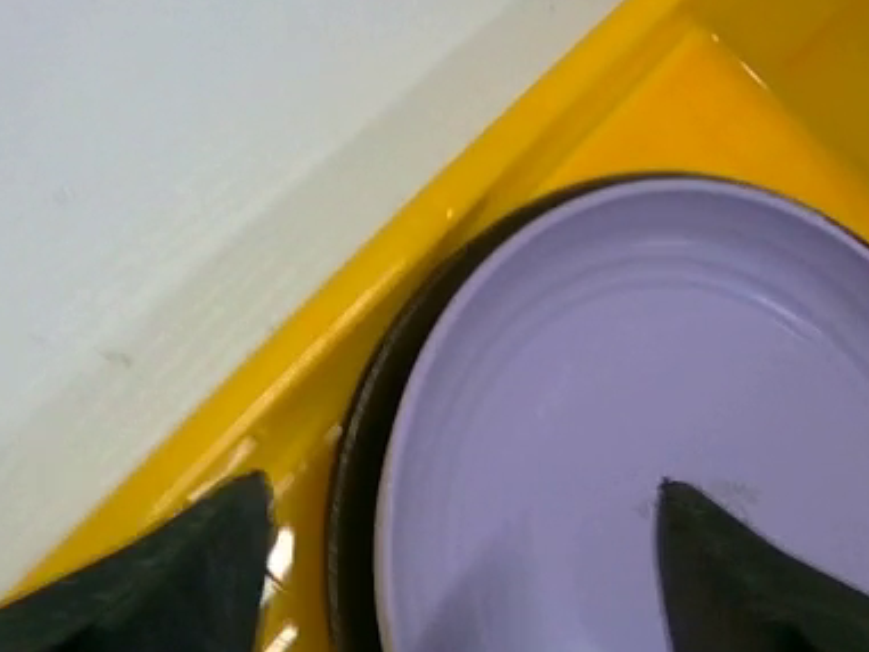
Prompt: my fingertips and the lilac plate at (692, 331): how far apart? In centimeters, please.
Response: 12.7 cm

